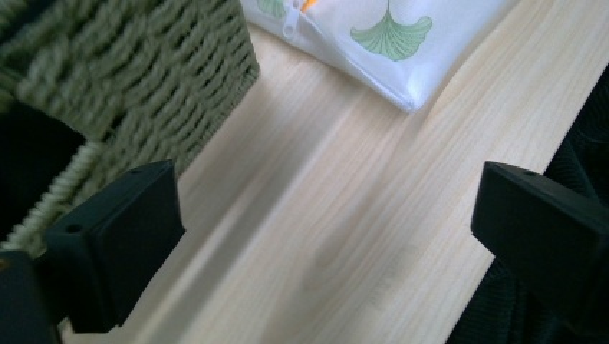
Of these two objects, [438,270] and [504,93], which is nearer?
[438,270]

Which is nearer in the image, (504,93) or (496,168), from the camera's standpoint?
(496,168)

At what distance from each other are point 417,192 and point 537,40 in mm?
128

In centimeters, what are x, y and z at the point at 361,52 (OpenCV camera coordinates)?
(3.6, -7.6, 19.7)

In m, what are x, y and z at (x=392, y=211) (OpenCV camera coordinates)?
(0.050, 0.022, 0.176)

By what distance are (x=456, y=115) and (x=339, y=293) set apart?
4.90 inches

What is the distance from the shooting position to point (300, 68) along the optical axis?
201mm

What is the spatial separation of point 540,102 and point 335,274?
0.524ft

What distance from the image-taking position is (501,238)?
0.09 m

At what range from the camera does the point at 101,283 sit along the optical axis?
62 mm

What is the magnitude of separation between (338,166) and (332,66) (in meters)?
0.07

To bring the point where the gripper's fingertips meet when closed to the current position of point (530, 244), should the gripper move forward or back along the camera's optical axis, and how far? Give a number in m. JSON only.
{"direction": "back", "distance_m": 0.036}

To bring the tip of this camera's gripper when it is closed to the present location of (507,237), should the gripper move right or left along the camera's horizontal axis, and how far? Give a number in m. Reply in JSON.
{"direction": "right", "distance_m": 0.044}

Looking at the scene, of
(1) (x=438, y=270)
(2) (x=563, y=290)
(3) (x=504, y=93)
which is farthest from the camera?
(3) (x=504, y=93)

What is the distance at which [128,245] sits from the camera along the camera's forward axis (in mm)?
70

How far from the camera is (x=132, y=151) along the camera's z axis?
0.14 m

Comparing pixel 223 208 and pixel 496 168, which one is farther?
pixel 223 208

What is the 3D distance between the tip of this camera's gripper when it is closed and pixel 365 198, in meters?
0.07

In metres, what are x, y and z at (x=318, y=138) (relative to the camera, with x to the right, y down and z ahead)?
(0.008, -0.021, 0.189)

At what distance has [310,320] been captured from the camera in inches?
6.46

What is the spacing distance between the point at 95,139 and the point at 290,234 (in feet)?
0.34

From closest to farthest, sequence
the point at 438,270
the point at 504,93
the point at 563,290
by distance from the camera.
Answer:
the point at 563,290
the point at 438,270
the point at 504,93

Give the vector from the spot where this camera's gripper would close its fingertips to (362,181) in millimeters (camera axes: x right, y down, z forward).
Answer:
(24, 3, 69)

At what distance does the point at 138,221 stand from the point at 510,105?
0.20 m

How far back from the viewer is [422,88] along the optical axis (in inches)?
7.54

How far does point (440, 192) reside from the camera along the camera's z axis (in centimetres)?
17.6

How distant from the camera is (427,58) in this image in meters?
0.20
